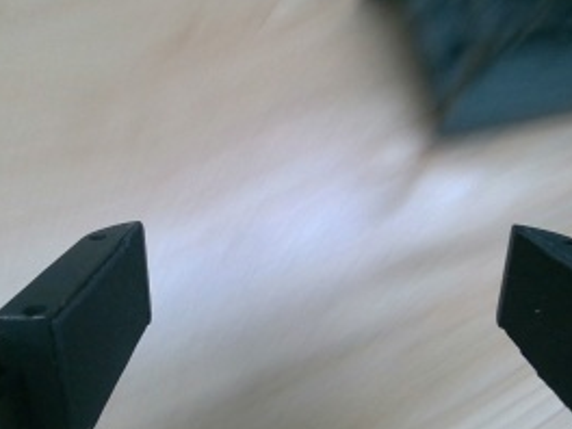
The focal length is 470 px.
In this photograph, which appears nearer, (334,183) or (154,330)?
(154,330)

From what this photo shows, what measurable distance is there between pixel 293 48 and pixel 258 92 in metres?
0.032

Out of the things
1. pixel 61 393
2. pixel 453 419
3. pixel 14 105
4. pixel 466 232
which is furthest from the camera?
pixel 14 105

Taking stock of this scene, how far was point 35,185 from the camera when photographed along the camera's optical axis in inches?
7.51

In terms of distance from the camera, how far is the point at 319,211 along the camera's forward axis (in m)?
0.190

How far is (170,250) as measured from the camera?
18.0 centimetres

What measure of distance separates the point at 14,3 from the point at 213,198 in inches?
6.18

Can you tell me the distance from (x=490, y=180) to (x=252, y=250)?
4.12 inches

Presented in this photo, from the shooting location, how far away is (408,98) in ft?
0.714

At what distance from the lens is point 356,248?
184 mm

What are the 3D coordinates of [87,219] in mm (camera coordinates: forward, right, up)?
(185, -78, -2)

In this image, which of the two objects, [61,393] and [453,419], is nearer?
[61,393]

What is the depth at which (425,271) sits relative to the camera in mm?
180

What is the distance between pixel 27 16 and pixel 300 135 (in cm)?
15.4

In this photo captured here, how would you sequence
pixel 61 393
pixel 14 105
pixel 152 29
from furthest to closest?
pixel 152 29
pixel 14 105
pixel 61 393

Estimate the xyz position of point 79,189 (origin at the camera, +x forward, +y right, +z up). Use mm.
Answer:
(190, -84, 10)

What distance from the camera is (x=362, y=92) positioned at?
0.218 m

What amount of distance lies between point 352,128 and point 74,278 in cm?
15.6

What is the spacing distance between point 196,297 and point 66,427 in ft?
0.345

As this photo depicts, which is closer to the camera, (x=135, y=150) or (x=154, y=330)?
(x=154, y=330)

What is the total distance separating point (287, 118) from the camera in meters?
0.210

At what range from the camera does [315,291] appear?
175 millimetres

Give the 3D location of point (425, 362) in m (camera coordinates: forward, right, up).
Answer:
(0.165, 0.049, -0.052)
